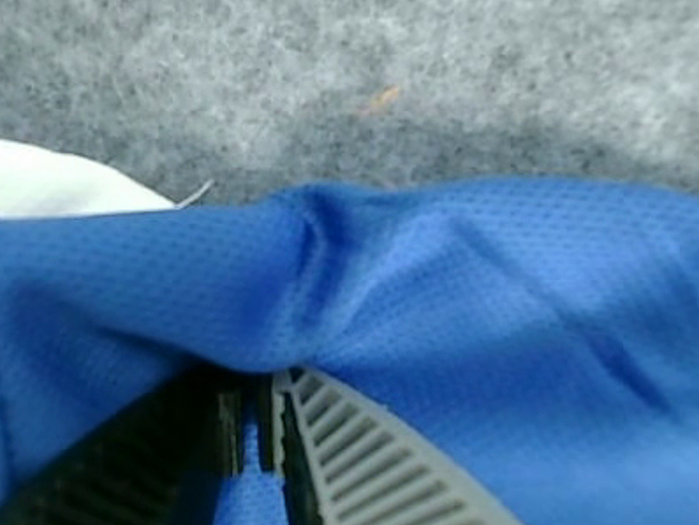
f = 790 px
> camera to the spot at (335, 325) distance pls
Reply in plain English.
Roughly 10.5 cm.
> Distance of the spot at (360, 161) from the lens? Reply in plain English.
I'd say 11.6 cm.
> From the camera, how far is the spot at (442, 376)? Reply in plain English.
Roughly 11.4 cm from the viewpoint.
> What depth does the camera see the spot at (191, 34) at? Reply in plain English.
Depth: 11.0 cm.
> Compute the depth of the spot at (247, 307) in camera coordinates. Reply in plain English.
Looks like 10.1 cm.
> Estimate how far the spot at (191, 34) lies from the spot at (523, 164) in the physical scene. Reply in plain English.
About 5.1 cm apart.
